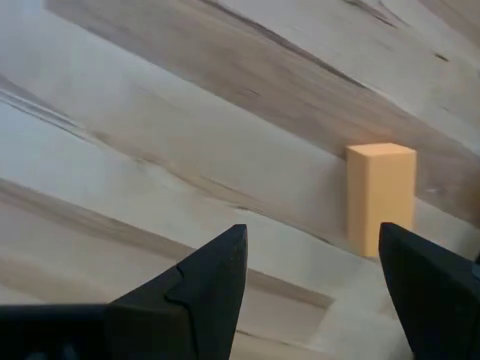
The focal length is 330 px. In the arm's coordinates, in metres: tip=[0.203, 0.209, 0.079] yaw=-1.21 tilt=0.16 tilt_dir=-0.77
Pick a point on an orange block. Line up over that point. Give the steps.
Orange block: pixel (381, 163)
Where the gripper would land: (281, 168)
Gap right in the image ≈ 0.050 m
Gap up in the image ≈ 0.009 m
Image right, in the arm's axes = (cos(yaw), sin(yaw)) = (cos(-1.21), sin(-1.21)) = (0.353, -0.936)
Image up, in the arm's axes = (-sin(yaw), cos(yaw)) = (0.936, 0.353)
Move = gap right × image right + gap up × image up = 0.050 × (0.353, -0.936) + 0.009 × (0.936, 0.353) = (0.026, -0.044) m
New position = tip + move = (0.203, 0.209) + (0.026, -0.044) = (0.229, 0.165) m
Length of the move = √(0.026² + (-0.044)²) = 0.051 m
Lined up to begin with (within 0.02 m)? 0.051 ≥ 0.02, so no
